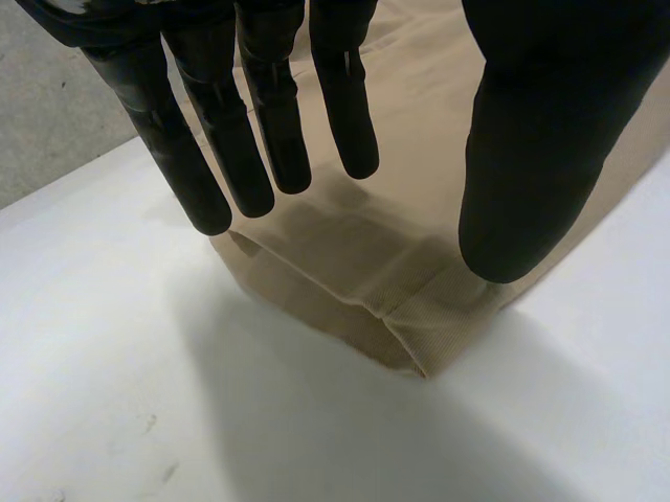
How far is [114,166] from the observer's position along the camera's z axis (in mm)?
524

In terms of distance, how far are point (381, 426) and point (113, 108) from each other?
23.52 inches

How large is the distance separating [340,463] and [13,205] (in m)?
0.564

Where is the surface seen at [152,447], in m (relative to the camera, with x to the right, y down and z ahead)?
(-0.099, 0.104, 0.220)

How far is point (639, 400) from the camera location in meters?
0.173

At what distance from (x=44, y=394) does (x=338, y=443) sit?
7.96 inches

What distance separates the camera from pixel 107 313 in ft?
0.991

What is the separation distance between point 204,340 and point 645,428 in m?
0.230

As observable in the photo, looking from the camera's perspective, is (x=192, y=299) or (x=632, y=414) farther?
(x=192, y=299)

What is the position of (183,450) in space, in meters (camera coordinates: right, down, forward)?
(-0.080, 0.102, 0.213)

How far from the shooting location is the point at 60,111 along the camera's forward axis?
0.556 m

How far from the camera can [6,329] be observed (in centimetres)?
31.5

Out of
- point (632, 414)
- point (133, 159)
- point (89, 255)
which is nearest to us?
point (632, 414)

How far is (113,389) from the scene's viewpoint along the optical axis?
25.3 centimetres

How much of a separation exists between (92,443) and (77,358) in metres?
0.072

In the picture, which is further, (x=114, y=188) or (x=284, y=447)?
(x=114, y=188)

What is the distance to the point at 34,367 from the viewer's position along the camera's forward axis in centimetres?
28.2

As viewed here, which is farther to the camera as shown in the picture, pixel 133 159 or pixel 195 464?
pixel 133 159

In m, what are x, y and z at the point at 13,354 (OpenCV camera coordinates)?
(-0.234, 0.072, 0.295)

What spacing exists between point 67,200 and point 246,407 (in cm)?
39.8

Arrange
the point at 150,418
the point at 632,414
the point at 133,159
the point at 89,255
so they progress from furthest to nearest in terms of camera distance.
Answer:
the point at 133,159, the point at 89,255, the point at 150,418, the point at 632,414

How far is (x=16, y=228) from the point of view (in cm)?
45.4

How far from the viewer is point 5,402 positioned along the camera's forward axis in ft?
0.875
